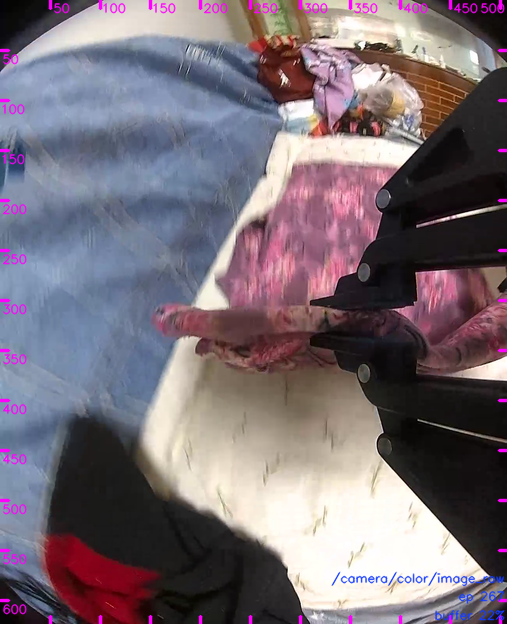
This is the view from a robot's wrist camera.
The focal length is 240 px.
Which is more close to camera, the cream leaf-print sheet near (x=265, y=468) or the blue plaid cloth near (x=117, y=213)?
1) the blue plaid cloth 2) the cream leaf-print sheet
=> 2) the cream leaf-print sheet
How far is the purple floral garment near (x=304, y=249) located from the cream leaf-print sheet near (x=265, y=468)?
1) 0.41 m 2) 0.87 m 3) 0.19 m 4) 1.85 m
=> 3) 0.19 m
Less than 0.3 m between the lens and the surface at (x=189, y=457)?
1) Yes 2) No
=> 1) Yes
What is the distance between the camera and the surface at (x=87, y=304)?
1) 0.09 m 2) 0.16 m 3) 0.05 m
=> 2) 0.16 m
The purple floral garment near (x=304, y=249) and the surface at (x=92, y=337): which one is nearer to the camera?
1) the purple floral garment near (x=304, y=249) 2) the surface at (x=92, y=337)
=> 2) the surface at (x=92, y=337)
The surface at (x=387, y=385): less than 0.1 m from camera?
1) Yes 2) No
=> 1) Yes
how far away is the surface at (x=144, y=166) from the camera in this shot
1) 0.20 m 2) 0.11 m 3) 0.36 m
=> 1) 0.20 m
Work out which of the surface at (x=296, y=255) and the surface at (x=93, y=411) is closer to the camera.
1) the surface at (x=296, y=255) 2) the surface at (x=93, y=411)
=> 2) the surface at (x=93, y=411)
